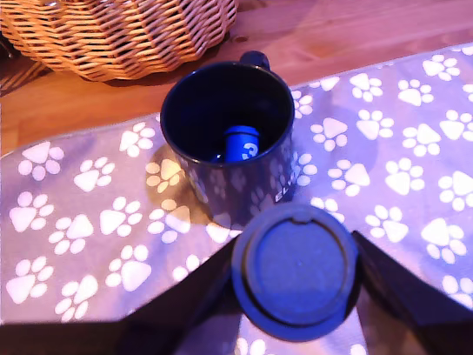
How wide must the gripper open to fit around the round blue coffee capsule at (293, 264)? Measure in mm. Approximately 35 mm
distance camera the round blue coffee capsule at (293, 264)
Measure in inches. Approximately 4.1 in
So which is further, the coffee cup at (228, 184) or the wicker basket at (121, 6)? The wicker basket
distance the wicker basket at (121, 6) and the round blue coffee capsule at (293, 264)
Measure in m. Approximately 0.271 m
